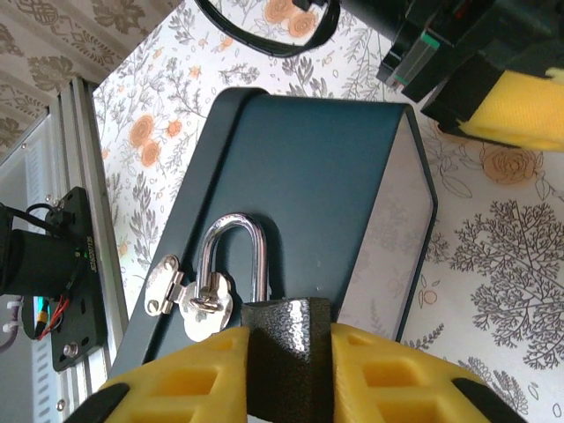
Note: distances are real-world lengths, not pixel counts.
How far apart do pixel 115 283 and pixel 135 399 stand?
316 mm

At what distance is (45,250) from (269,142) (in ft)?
1.025

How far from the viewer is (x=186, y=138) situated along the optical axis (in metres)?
0.347

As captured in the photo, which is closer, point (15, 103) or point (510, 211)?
point (510, 211)

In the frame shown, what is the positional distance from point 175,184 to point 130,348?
0.227 metres

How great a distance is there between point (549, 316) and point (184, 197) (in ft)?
0.601

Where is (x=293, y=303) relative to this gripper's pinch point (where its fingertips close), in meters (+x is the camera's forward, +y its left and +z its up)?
(-0.013, -0.001, 0.014)

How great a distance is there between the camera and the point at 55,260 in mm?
336

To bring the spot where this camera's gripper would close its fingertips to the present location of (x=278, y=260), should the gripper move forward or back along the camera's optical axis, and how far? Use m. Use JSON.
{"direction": "forward", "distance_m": 0.017}

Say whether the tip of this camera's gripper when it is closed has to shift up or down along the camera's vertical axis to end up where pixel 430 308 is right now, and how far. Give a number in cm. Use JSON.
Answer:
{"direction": "down", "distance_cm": 2.0}

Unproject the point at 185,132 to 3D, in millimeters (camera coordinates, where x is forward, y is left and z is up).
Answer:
(351, 101, 80)

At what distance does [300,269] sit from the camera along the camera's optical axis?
10.5 centimetres

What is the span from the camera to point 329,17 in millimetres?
119

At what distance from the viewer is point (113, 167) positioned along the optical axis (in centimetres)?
40.0

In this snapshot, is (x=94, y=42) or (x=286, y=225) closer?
(x=286, y=225)

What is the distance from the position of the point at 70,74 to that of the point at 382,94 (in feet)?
1.630

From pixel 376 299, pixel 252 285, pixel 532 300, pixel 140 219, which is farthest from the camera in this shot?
pixel 140 219

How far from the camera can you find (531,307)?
0.568 feet

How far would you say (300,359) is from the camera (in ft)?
0.252

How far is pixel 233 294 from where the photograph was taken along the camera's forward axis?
11.3 centimetres

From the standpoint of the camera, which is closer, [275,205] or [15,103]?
[275,205]

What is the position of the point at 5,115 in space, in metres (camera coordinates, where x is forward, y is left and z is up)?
(0.531, 0.435, 0.149)

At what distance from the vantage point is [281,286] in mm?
107

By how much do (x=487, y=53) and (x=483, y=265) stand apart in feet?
0.443

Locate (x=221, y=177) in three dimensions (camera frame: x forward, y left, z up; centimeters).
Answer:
(12.9, 2.4, 1.3)

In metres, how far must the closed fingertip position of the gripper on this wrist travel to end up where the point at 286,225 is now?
0.036

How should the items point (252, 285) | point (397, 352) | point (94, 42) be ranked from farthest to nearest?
point (94, 42), point (252, 285), point (397, 352)
